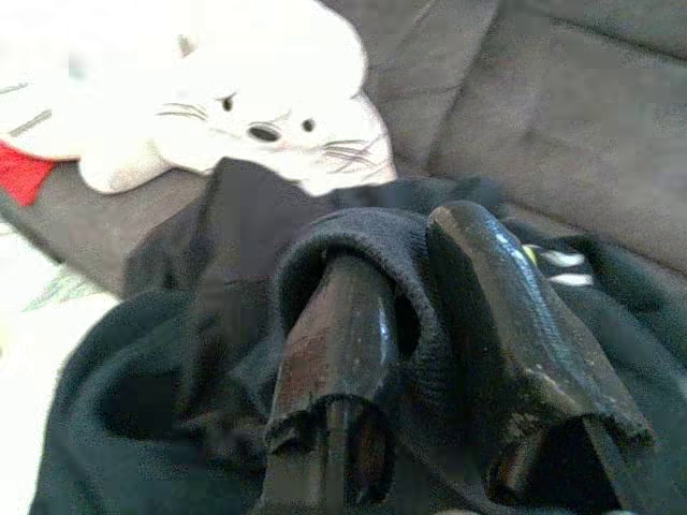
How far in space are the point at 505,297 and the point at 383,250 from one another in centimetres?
2.2

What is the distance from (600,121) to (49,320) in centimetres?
120.8

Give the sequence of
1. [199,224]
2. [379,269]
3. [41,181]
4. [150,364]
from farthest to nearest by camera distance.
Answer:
1. [41,181]
2. [199,224]
3. [150,364]
4. [379,269]

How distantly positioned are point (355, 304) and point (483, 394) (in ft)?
0.075

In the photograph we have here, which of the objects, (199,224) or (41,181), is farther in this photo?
(41,181)

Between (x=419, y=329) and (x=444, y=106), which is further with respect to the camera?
(x=444, y=106)

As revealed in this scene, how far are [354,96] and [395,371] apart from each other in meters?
0.627

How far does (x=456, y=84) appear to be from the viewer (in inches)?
32.49

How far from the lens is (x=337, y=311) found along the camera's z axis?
6.6 cm

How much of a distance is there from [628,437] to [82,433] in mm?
129

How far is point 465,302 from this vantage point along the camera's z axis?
2.76 inches

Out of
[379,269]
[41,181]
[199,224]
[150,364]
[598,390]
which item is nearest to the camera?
[598,390]

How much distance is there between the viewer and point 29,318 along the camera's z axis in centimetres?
100.5

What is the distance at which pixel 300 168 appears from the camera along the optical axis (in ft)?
2.161

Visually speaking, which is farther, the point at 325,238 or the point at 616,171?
the point at 616,171

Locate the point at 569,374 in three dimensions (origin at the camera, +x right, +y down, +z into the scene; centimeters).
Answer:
(2.9, 1.6, 5.6)

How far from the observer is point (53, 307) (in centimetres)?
103.1

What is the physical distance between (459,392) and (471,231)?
0.028 m

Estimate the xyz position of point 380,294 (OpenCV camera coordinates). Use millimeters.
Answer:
(6, 7, 70)

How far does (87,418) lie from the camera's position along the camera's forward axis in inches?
4.81

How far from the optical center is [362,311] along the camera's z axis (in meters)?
0.065

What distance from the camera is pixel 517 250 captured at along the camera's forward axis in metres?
0.074

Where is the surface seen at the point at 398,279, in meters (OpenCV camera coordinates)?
(0.009, 0.005, 0.074)
